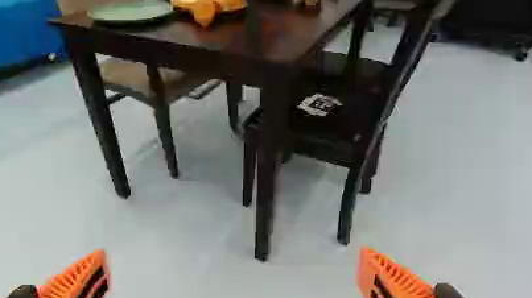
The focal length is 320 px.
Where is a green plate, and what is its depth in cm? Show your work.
Pixel: (112, 13)
Edges: (90, 15), (173, 10)
Size in the image = sqrt((173 - 90)**2 + (15 - 10)**2) = 83 px
True size ~ 24.5 cm
Distance from the camera = focal length * true size / size in the image = 320 * 24.5 / 83 = 94.5 cm
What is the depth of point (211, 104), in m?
2.07
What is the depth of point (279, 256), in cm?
115.5
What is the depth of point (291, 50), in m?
0.71
